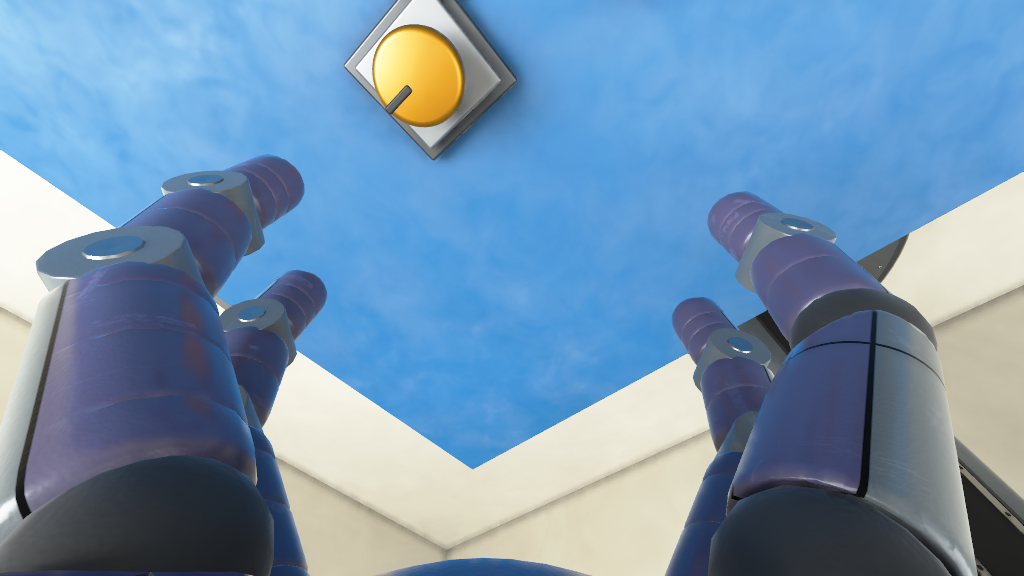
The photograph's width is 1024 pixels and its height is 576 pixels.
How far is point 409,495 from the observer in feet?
5.97

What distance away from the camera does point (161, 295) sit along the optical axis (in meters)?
0.07

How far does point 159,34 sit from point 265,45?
66mm

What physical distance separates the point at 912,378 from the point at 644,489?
69.21 inches

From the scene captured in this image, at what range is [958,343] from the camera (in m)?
1.22

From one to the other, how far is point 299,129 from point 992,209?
163.7cm

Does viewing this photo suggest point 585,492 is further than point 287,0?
Yes

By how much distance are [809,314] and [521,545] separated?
2.04 metres

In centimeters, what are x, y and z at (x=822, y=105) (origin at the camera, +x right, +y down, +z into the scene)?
(21.2, -12.4, 27.8)

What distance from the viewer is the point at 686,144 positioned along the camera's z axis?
0.959 ft

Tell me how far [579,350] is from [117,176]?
0.40 metres

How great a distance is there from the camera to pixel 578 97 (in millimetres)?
277

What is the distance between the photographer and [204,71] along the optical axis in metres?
0.27

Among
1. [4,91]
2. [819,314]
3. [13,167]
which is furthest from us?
[13,167]

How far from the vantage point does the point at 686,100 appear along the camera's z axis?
0.909 feet

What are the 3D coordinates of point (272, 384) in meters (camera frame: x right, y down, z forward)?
(-0.070, 0.028, 0.119)

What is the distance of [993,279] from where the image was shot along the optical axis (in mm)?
1197

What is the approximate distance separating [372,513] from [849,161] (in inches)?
83.83

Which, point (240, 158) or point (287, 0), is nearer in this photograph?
point (287, 0)

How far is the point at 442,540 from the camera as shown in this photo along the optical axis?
202.3cm

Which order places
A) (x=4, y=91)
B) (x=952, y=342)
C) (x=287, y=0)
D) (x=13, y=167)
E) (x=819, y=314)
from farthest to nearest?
(x=952, y=342) > (x=13, y=167) > (x=4, y=91) > (x=287, y=0) > (x=819, y=314)

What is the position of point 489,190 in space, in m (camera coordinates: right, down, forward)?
(-0.017, -0.075, 0.312)
